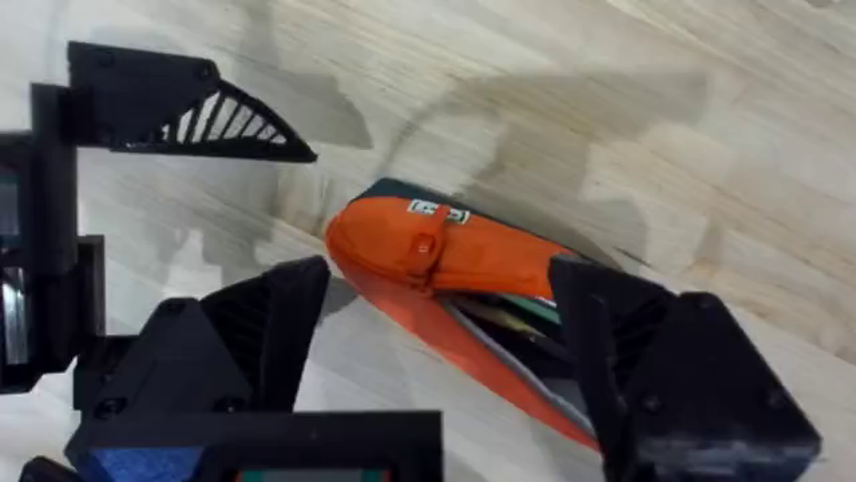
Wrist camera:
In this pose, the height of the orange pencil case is 10 cm.
